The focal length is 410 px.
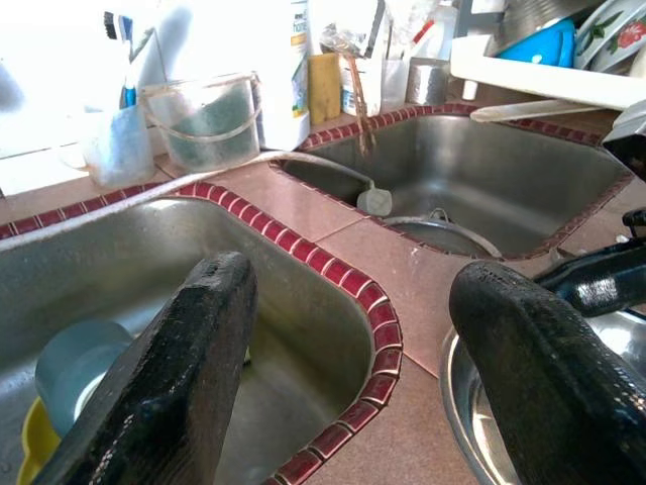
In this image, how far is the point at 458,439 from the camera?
196mm

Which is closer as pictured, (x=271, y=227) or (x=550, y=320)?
(x=550, y=320)

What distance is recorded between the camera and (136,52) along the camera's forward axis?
0.371 meters

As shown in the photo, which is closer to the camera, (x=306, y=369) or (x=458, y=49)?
(x=306, y=369)

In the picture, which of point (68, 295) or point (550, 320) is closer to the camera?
point (550, 320)

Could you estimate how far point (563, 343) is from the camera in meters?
0.066

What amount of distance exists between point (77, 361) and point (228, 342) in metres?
0.278

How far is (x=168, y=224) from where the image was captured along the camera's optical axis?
1.420 ft

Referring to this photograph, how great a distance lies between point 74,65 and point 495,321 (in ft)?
1.566

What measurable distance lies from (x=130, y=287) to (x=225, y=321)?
0.419 metres

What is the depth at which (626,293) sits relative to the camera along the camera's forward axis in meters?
0.200

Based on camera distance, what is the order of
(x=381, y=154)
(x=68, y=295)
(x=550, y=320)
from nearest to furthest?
(x=550, y=320), (x=68, y=295), (x=381, y=154)

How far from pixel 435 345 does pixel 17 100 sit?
441 mm

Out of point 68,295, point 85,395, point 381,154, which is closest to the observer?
point 85,395

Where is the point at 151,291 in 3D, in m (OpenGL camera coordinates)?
(-0.200, -0.058, -0.458)

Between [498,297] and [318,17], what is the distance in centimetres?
55.0

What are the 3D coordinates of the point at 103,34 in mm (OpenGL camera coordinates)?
(-193, 177, -346)

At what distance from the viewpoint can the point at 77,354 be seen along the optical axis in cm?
30.1

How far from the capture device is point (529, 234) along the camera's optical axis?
25.32 inches

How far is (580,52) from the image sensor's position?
634mm

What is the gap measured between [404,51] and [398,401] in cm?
57.5

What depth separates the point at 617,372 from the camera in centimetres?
6.0

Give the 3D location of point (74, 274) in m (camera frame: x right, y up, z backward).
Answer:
(-0.249, -0.033, -0.395)
